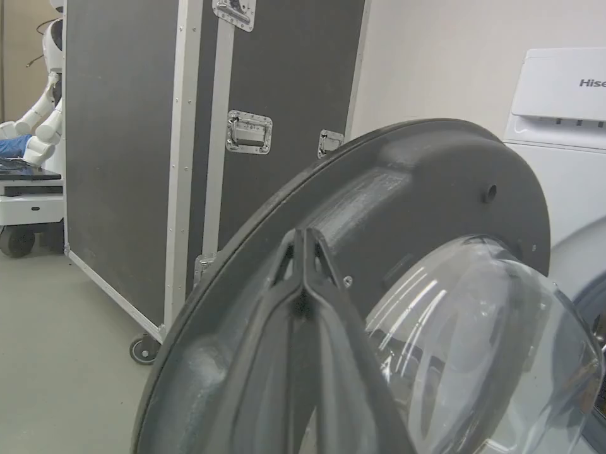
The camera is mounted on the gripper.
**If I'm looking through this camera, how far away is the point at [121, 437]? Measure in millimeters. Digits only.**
710

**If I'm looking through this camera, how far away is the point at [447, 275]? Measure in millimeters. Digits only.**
193

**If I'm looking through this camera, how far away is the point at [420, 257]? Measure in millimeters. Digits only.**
189

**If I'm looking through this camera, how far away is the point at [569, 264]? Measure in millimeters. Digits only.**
408

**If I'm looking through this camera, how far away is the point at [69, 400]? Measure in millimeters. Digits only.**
800

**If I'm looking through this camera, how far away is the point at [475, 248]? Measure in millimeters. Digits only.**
211

